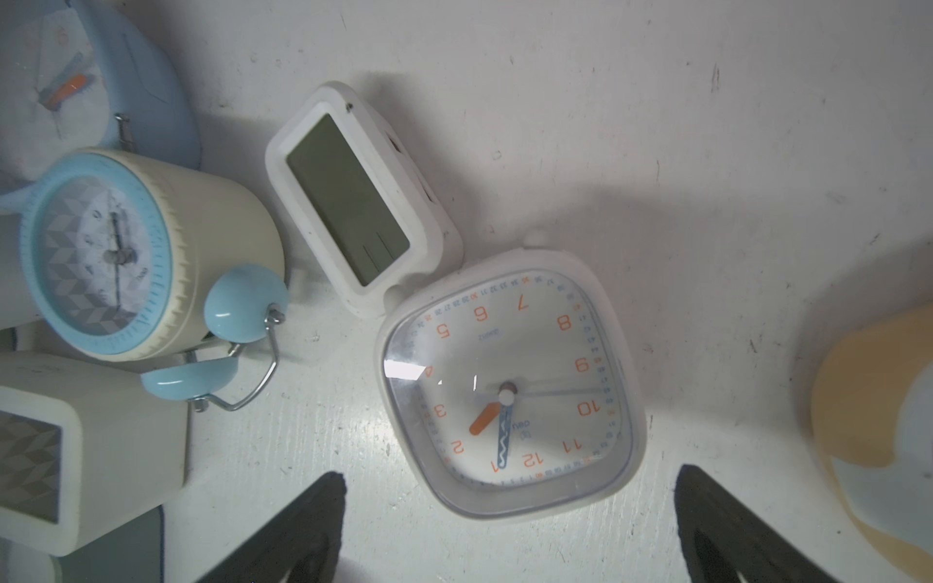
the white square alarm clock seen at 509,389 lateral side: Right
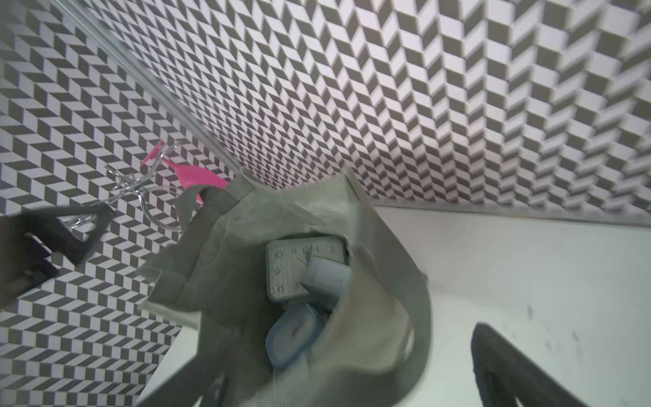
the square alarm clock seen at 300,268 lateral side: Left
